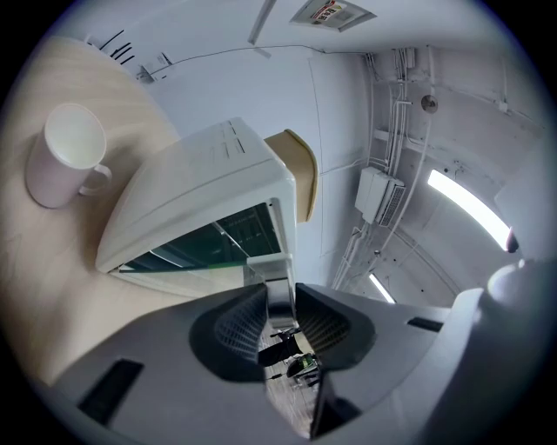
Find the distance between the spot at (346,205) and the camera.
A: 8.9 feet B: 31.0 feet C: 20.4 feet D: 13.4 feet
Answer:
A
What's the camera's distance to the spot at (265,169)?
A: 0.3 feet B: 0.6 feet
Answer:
A
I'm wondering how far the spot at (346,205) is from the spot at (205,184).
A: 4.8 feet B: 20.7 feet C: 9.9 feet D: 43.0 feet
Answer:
C
